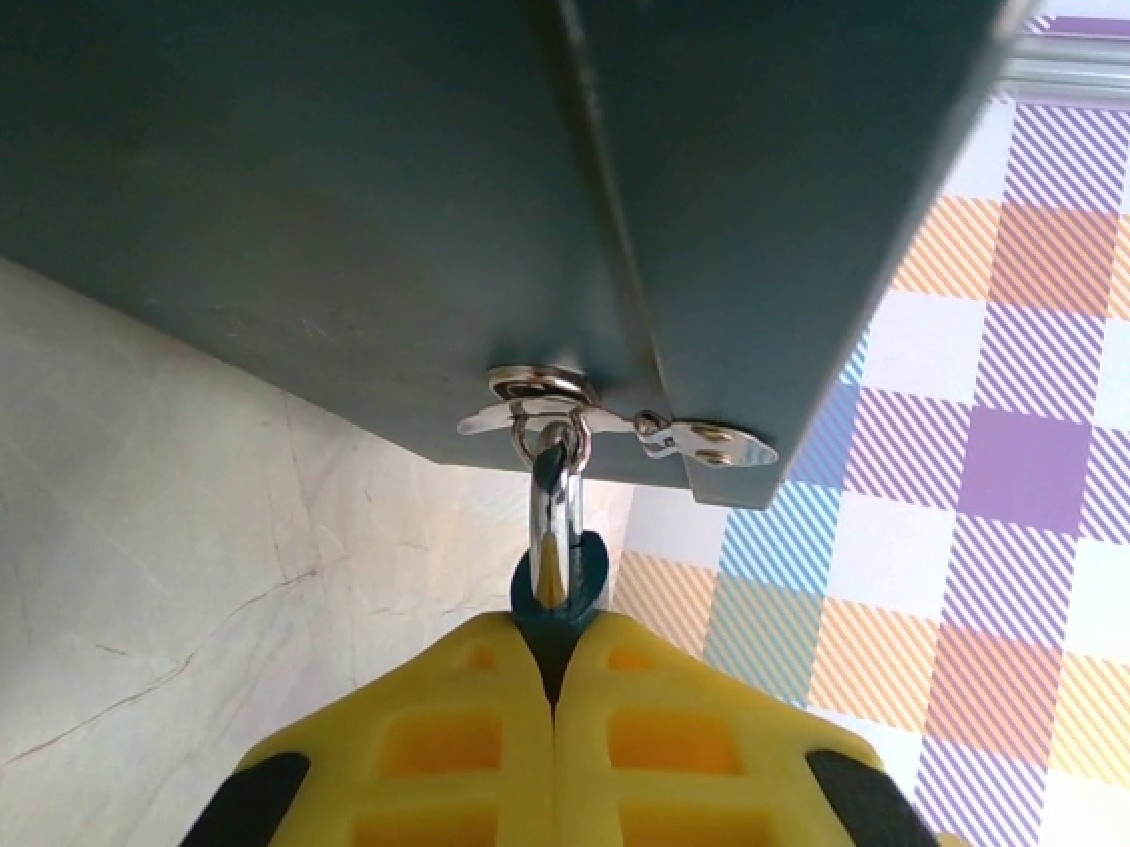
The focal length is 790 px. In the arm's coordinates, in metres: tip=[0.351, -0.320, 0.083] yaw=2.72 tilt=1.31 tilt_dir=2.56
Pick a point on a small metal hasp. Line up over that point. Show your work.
Small metal hasp: at (610, 427)
Going straight down, the gripper lands at: (109, 563)
Error right in the image ≈ 0.026 m
Error up in the image ≈ 0.016 m
Image right, in the arm's axes = (cos(yaw), sin(yaw)) = (cos(2.72), sin(2.72)) = (-0.912, 0.409)
Image up, in the arm's axes = (-sin(yaw), cos(yaw)) = (-0.409, -0.912)
Move = error right * image right + error up * image up = 0.026 * (-0.912, 0.409) + 0.016 * (-0.409, -0.912) = (-0.030, -0.004) m
New position = tip + move = (0.351, -0.320) + (-0.030, -0.004) = (0.321, -0.324) m
Distance to move = sqrt((-0.030)^2 + (-0.004)^2) = 0.030 m
Lined up already (within 0.02 m)? 0.030 >= 0.02, so no
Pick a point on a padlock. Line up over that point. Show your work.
Padlock: at (559, 597)
Going straight down, the gripper lands at: (109, 563)
Error right in the image ≈ 0.001 m
Error up in the image ≈ 0.010 m (measured in the arm's xy plane; from this camera angle, the point appears below the landing spot)
Image right, in the arm's axes = (cos(yaw), sin(yaw)) = (cos(2.72), sin(2.72)) = (-0.912, 0.409)
Image up, in the arm's axes = (-sin(yaw), cos(yaw)) = (-0.409, -0.912)
Move = error right * image right + error up * image up = 0.001 * (-0.912, 0.409) + 0.010 * (-0.409, -0.912) = (-0.005, -0.009) m
New position = tip + move = (0.351, -0.320) + (-0.005, -0.009) = (0.346, -0.329) m
Distance to move = sqrt((-0.005)^2 + (-0.009)^2) = 0.010 m
Lined up already (within 0.02 m)? 0.010 < 0.02, so yes
